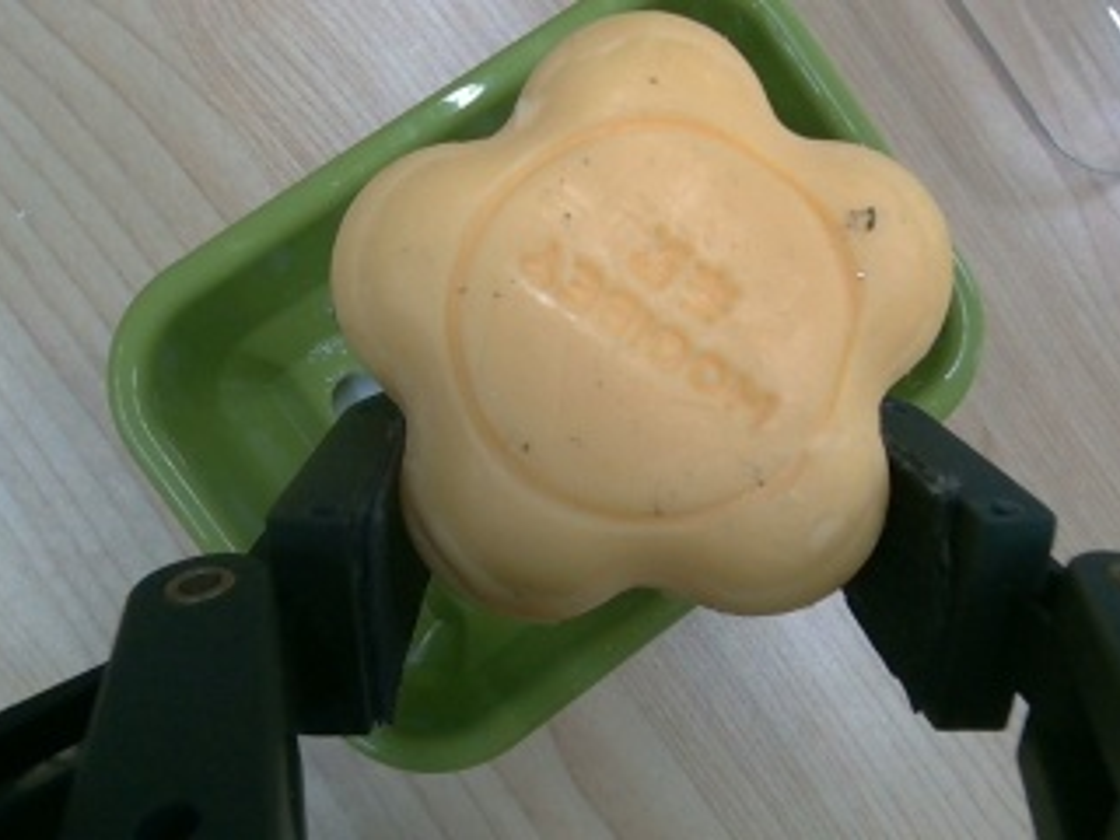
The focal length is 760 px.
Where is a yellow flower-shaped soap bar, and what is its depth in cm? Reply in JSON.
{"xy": [642, 274], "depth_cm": 6.6}
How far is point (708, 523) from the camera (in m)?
0.069
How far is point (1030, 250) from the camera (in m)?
0.169
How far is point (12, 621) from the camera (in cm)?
14.5
